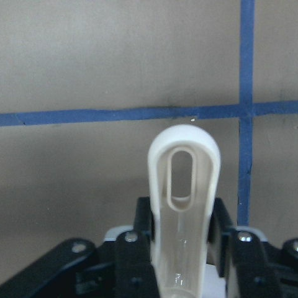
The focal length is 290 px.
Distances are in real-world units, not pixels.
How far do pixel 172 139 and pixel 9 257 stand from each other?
8.07 inches

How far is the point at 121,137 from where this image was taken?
0.23 m

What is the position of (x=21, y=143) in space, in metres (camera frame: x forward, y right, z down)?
(0.229, -0.100, -0.005)

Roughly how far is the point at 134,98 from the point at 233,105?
0.07m

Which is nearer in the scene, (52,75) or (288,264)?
(288,264)

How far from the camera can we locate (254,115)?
218 mm

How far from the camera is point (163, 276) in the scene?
6.52 inches

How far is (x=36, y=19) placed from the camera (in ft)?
0.69

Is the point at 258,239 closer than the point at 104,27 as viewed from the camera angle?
Yes

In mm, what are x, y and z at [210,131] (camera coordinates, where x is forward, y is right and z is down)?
(222, 48, -13)

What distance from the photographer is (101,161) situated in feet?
0.76

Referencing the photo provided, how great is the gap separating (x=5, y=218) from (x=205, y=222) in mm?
181

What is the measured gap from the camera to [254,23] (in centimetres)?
20.4

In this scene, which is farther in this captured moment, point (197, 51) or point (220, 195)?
point (220, 195)

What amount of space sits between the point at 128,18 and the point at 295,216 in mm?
206

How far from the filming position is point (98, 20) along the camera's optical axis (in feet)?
0.69

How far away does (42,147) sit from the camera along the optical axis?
23.0 centimetres
